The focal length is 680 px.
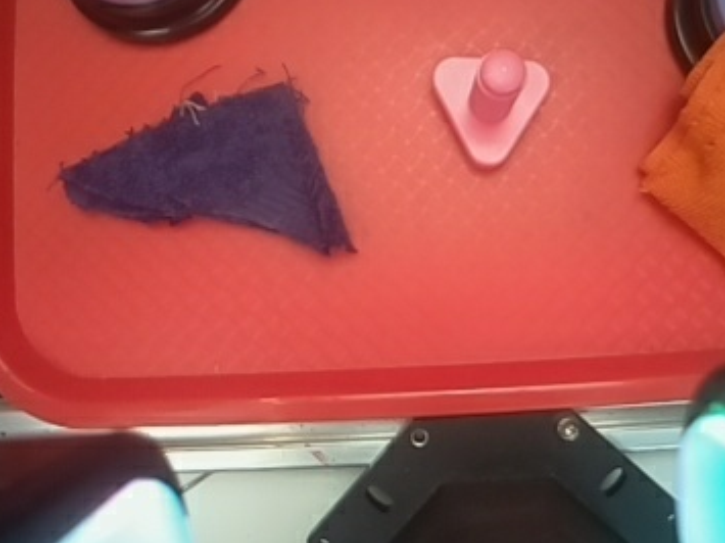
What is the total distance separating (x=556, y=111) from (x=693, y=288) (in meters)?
0.10

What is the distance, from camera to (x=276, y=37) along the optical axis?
11.74 inches

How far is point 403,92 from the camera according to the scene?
29.3 cm

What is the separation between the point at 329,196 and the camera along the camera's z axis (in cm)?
29.4

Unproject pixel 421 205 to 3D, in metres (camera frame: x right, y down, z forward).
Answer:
(0.025, -0.029, 0.292)

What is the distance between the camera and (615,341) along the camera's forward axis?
285mm

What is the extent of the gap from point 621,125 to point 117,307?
23.5 centimetres

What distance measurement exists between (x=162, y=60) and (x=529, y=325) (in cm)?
20.1

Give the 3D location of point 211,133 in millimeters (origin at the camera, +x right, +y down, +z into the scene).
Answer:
(-66, -60, 299)

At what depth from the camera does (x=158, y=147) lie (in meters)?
0.30

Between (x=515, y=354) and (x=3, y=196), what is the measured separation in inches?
9.27

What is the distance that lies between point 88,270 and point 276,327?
0.284 feet

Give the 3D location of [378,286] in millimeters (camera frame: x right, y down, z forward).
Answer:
(7, 7, 294)

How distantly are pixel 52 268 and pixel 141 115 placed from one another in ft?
0.26

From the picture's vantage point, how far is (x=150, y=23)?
11.69 inches

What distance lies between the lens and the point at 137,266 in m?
0.30

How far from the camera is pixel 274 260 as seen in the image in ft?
0.98

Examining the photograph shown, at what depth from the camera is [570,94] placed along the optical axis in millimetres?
286
